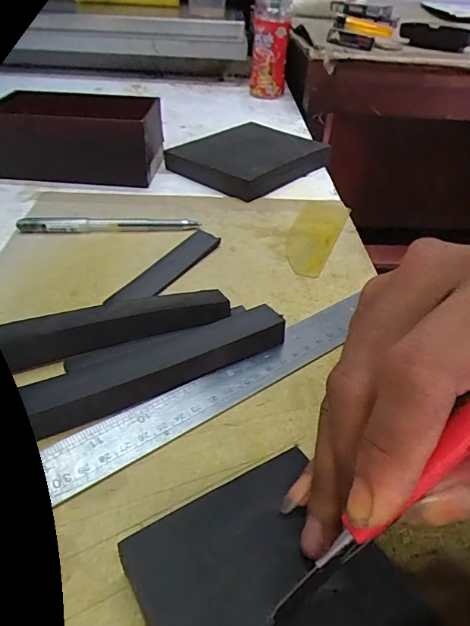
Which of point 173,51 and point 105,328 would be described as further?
point 173,51

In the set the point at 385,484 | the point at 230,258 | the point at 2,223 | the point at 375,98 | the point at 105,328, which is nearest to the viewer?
the point at 385,484

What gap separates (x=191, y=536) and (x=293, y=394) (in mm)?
103

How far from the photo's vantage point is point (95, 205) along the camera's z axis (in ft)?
1.412

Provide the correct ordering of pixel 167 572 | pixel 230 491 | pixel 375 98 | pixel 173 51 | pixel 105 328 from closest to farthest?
1. pixel 167 572
2. pixel 230 491
3. pixel 105 328
4. pixel 375 98
5. pixel 173 51

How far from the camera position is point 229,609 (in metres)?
0.149

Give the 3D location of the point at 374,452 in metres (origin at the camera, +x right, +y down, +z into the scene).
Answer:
(0.038, 0.038, 0.122)

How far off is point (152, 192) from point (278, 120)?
310 millimetres

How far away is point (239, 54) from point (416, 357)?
0.891 meters

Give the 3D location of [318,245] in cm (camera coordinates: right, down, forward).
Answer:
(7.0, -5.6, 37.6)

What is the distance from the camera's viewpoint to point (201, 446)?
21.9cm

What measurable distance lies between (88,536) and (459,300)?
0.166 meters

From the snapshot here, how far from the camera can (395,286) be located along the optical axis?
5.85 inches

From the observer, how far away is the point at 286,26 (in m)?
0.724

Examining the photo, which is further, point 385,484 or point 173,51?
point 173,51

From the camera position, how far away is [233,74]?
0.897 m

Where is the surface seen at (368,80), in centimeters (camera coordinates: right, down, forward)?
(18.8, -32.9, 64.0)

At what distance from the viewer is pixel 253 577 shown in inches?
6.15

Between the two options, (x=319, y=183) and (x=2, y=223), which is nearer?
(x=2, y=223)

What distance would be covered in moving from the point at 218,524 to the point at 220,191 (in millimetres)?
350

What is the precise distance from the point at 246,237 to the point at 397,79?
420 millimetres

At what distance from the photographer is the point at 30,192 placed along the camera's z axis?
447 mm

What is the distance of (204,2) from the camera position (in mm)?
848
